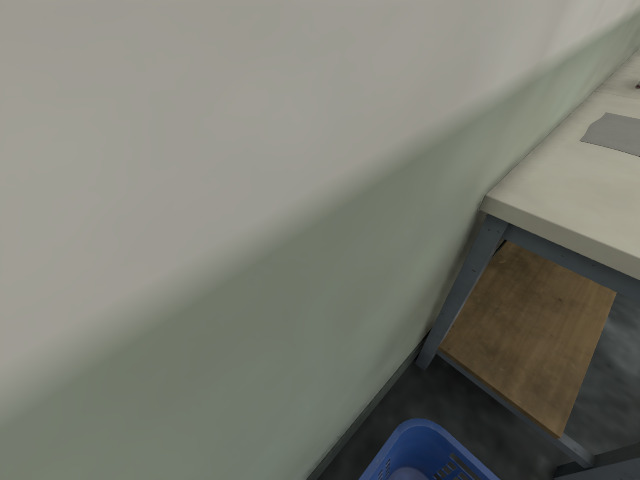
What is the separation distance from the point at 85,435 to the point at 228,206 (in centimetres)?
15.8

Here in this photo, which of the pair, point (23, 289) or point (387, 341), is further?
point (387, 341)

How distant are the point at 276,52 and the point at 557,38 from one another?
0.51 m

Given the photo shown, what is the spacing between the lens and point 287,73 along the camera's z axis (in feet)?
0.46

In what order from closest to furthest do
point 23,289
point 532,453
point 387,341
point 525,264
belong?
point 23,289, point 387,341, point 532,453, point 525,264

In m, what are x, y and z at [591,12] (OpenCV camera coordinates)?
(0.453, -0.380, 0.478)

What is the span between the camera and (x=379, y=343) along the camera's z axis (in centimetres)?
60.4

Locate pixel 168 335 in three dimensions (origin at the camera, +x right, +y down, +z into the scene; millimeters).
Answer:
(-91, 58, 173)

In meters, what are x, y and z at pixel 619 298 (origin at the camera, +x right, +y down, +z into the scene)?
(1.439, 0.281, 1.374)

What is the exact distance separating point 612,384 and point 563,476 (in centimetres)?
47.9

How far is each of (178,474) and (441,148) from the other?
42.4 cm

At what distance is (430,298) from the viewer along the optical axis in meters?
0.78

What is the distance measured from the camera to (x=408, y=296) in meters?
0.57

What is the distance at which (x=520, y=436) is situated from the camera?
3.269 feet

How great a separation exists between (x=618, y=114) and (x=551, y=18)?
780 mm

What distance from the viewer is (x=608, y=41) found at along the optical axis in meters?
0.73

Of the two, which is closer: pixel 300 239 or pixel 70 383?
pixel 70 383

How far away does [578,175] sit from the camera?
0.63 metres

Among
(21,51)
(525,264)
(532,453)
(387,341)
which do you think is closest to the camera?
(21,51)

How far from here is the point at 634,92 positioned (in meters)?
0.97

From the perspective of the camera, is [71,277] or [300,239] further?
[300,239]

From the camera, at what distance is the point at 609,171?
63.8cm

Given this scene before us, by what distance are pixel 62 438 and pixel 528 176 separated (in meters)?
0.81
